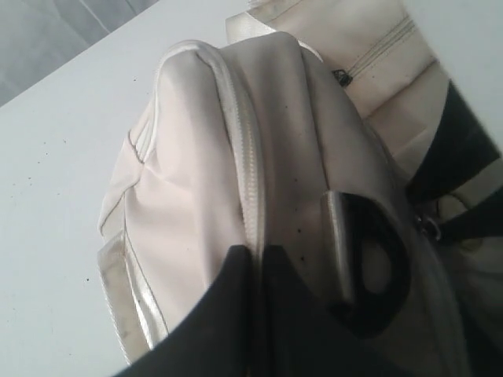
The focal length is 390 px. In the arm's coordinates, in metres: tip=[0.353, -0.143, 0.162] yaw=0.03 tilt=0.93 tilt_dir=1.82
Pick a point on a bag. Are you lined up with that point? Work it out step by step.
Bag: pixel (250, 151)
Spot straight below the gripper: (319, 340)
Gap right in the picture ≈ 0.001 m
Gap up in the picture ≈ 0.038 m
Picture right, in the arm's axes = (cos(yaw), sin(yaw)) = (cos(0.03), sin(0.03)) = (1.000, 0.030)
Picture up, in the arm's axes = (-sin(yaw), cos(yaw)) = (-0.030, 1.000)
Move = gap right · picture right + gap up · picture up = 0.001 · (1.000, 0.030) + 0.038 · (-0.030, 1.000) = (0.000, 0.038) m
New position = tip + move = (0.353, -0.143) + (0.000, 0.038) = (0.353, -0.105) m
Length of the move = √(0.000² + 0.038²) = 0.038 m
Lined up (within 0.02 m)? 0.038 ≥ 0.02, so no
